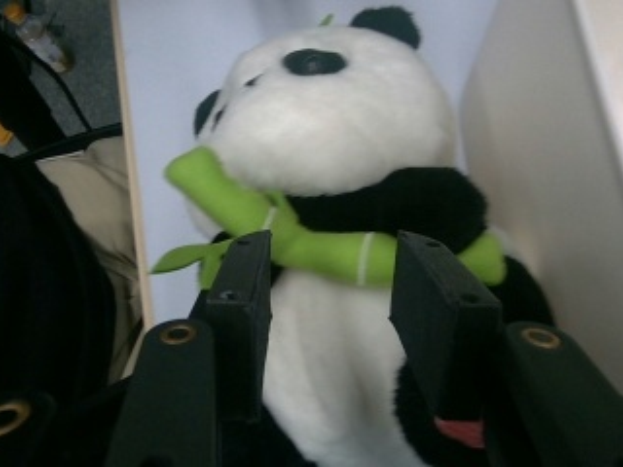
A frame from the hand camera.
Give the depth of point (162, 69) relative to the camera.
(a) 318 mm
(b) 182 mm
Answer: a
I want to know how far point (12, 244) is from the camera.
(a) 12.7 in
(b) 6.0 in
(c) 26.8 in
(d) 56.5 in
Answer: a
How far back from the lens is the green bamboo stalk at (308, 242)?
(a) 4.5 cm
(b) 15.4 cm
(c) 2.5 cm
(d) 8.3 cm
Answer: b
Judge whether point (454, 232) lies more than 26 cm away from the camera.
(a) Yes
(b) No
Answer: b
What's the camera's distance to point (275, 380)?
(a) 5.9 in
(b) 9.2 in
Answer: a
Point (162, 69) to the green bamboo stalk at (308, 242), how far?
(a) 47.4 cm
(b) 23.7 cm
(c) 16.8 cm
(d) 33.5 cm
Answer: b
